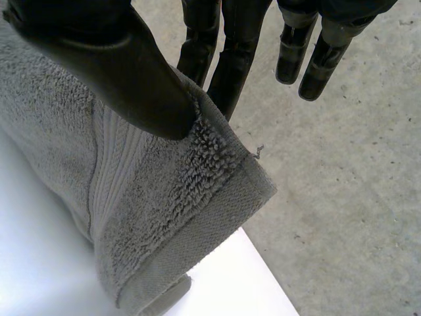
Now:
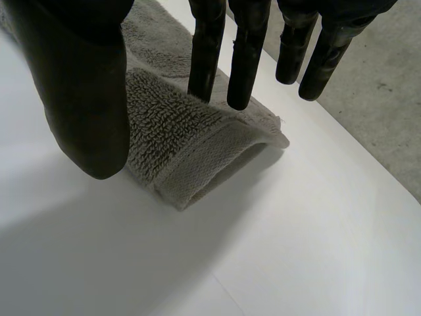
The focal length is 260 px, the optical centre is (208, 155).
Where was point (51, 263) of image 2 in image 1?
out of view
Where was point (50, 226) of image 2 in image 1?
out of view
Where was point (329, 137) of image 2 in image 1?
[245, 280]
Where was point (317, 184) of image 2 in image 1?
out of view
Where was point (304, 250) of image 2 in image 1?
out of view
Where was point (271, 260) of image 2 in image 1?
out of view
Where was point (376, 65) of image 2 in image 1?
[294, 219]
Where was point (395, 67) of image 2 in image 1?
[307, 225]
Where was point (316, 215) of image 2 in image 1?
out of view
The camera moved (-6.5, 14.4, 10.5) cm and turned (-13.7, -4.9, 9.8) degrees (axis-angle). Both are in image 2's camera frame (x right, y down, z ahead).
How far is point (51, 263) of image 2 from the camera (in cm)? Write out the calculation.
Same point in image 1: out of view, so can't triangulate
Estimated depth ≈ 16.0 cm
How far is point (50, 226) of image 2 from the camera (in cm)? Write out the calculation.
Same point in image 1: out of view, so can't triangulate
Estimated depth ≈ 17.0 cm
